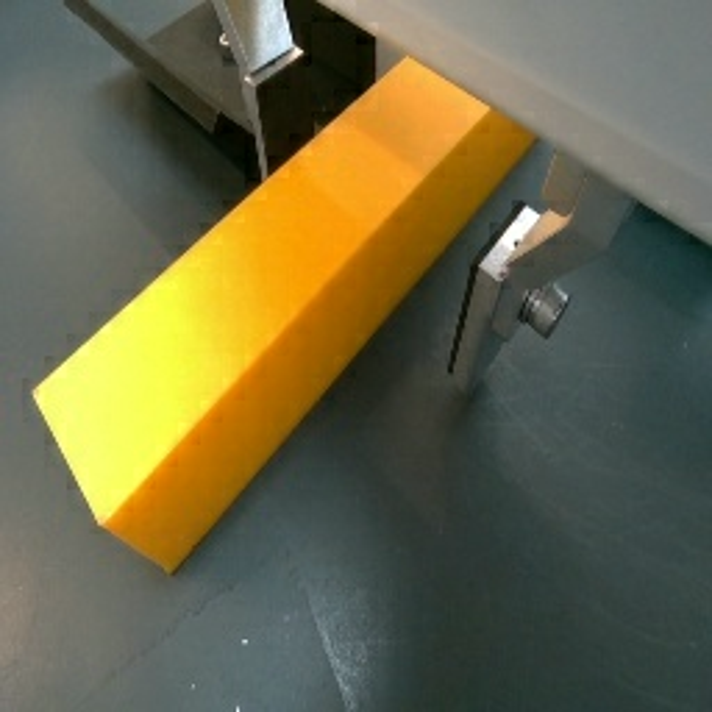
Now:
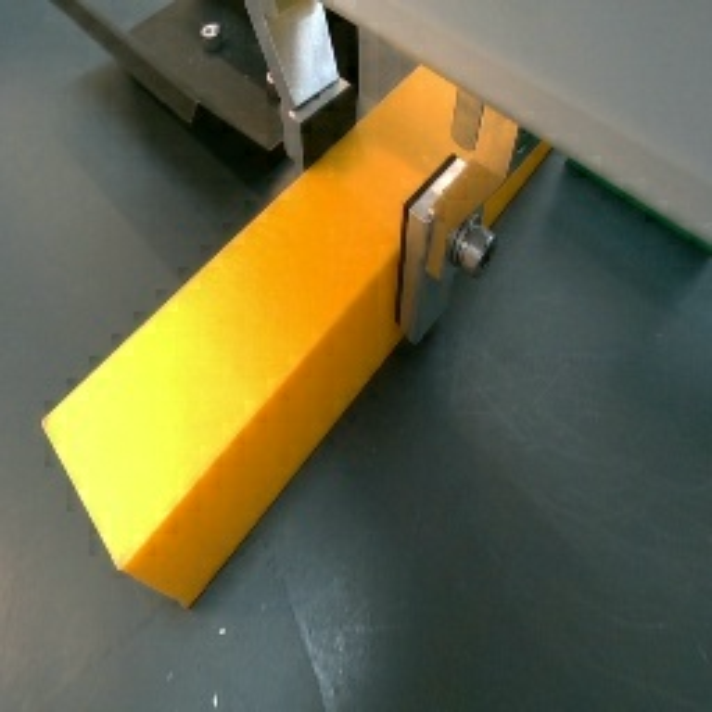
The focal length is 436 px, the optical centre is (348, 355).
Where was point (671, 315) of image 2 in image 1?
[697, 326]
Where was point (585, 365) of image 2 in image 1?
[609, 376]
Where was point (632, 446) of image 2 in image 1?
[659, 459]
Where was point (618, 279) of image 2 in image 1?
[641, 289]
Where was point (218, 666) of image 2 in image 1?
[240, 676]
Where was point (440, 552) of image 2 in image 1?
[464, 564]
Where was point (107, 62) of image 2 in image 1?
[128, 70]
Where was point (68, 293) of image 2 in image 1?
[88, 299]
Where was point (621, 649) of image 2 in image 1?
[652, 667]
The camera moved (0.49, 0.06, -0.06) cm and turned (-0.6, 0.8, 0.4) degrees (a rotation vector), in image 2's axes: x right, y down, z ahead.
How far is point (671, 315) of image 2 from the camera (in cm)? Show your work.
Match in image 1: (697, 326)
Lens distortion: small, but non-square pixels can throw off triangulation
Depth by eye ≈ 14.9 cm
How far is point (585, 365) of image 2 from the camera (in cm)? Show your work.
Match in image 1: (609, 376)
Lens distortion: small
Without the rotation = (609, 376) rotated by (0.6, -0.8, -0.4) degrees = (601, 369)
Shift in x = 601 - 585 = 16 px
Pixels from centre = 601 - 348 = 253 px
Depth = (focal length · move right - pixels from centre · move ahead) / shift = (436 · 0.49 - 253 · (-0.06)) / 16 = (213.64 - (-15.18)) / 16 = 228.82 / 16 = 14.3 cm
